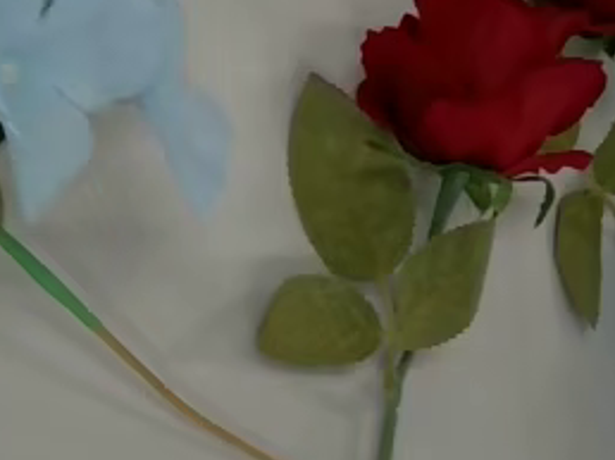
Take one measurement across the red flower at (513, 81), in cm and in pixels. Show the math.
Actual size ≈ 8.4 cm
Opposite edges: (363, 55), (598, 96)
Apparent size = √((598 − 363)² + (96 − 55)²) = 239 px
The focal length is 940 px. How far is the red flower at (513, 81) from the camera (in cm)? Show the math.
Distance = focal length × actual size ÷ apparent size = 940 × 8.4 ÷ 239 = 33.0 cm
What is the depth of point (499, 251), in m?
0.38
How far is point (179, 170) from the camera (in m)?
0.21
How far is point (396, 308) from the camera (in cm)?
32.2
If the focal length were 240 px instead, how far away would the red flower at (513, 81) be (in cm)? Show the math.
Distance = focal length × actual size ÷ apparent size = 240 × 8.4 ÷ 239 = 8.4 cm
